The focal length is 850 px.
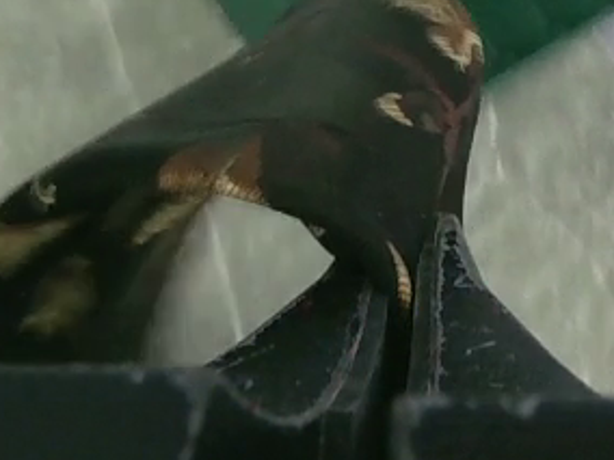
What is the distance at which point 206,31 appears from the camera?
53.3 cm

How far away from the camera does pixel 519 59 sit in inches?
21.27

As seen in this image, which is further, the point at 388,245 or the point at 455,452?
the point at 388,245

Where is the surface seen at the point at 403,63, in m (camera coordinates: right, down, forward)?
(0.016, -0.027, 0.136)

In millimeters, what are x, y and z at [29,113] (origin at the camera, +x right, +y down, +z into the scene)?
(-145, -63, 474)

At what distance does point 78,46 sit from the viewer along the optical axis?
49.6cm

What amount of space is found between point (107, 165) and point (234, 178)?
18 mm

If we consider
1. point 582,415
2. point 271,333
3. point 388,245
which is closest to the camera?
point 582,415

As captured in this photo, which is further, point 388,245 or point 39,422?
point 388,245

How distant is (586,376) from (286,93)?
1.628ft

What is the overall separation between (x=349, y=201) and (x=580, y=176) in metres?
0.547

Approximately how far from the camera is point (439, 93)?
0.457 ft

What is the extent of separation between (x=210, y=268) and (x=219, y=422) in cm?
44.7

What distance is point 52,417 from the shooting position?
0.120ft

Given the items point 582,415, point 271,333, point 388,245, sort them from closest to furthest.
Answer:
point 582,415, point 271,333, point 388,245

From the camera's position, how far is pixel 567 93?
0.646 m

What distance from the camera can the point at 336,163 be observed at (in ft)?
0.386

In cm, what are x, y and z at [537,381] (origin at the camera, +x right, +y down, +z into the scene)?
(2.1, 1.4, 7.8)

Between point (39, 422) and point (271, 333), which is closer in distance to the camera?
point (39, 422)

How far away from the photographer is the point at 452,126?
0.465 feet

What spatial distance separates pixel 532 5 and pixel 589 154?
0.442 feet

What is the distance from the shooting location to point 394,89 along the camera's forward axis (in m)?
0.132

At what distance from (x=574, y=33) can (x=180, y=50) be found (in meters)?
0.258
